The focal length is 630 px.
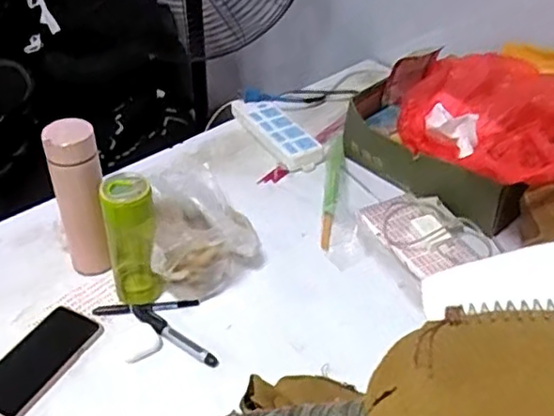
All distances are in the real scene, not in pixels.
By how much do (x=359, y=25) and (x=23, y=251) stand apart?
1.035m

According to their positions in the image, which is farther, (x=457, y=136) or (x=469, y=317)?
(x=457, y=136)

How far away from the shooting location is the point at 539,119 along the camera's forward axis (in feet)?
3.370

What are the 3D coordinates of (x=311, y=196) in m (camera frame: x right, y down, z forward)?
(0.061, -0.020, 1.116)

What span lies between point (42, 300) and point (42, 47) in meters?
1.254

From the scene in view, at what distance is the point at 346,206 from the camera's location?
3.560ft

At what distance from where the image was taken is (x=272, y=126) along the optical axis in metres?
1.245

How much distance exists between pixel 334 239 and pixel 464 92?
1.232ft

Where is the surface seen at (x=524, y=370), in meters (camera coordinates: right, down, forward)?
(0.082, 0.054, 0.208)

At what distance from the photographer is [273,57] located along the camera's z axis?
5.550 ft

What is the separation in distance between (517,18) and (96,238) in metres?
1.214

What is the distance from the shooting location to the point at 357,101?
1.199 metres

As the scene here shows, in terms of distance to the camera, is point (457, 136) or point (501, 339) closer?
point (501, 339)

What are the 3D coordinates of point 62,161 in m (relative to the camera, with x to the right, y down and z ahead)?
(-0.276, -0.061, 0.807)

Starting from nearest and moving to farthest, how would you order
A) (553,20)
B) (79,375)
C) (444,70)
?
(79,375), (444,70), (553,20)

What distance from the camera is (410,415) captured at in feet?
0.704

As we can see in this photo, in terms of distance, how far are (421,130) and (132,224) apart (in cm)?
50.0

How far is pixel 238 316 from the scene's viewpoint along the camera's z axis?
0.889 meters

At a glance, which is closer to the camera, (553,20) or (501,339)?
(501,339)

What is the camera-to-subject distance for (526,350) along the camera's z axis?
211 mm

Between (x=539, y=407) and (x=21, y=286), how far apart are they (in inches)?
33.03

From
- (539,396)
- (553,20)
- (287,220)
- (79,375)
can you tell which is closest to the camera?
(539,396)

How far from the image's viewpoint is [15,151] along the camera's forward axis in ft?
5.753
